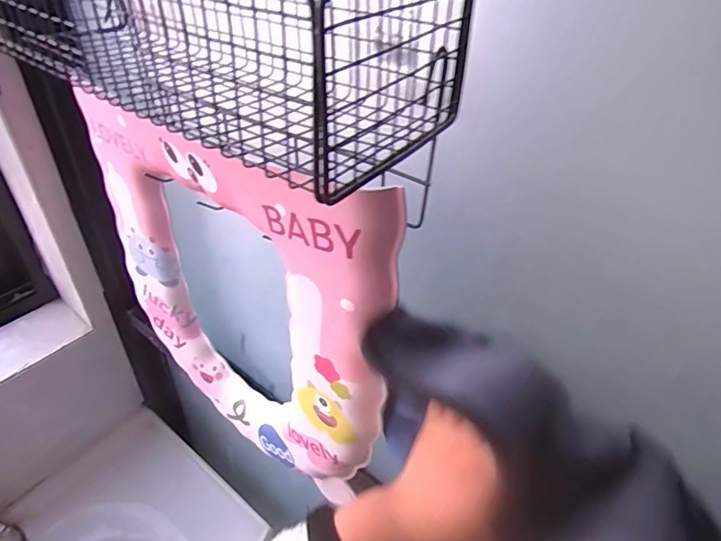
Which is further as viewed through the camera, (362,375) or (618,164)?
(618,164)

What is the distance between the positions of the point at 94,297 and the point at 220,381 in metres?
0.26

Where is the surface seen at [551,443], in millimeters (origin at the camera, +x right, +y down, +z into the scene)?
(100, 90, 237)

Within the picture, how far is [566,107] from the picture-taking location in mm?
533

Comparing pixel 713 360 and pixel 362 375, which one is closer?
pixel 362 375

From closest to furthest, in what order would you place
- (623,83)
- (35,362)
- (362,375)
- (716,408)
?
(362,375), (716,408), (623,83), (35,362)

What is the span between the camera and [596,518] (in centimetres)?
22.6

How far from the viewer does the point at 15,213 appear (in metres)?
0.63

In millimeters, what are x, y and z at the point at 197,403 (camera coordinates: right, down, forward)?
(-285, 232, 794)

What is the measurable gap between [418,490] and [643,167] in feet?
1.43

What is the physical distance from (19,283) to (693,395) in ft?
2.96

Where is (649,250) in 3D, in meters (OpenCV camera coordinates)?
(0.328, -0.023, 0.515)

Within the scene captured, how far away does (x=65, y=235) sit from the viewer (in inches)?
24.33

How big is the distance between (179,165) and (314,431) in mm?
262

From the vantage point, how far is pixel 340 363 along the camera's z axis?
342mm

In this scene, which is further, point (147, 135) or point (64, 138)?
point (64, 138)

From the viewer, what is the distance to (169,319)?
1.805 feet

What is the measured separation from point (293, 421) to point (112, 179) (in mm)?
311

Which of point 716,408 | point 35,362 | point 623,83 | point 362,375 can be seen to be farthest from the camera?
point 35,362

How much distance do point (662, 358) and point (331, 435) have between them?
373 millimetres

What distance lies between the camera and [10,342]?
65.7cm

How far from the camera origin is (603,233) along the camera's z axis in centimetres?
53.8

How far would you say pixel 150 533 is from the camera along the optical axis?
0.74m
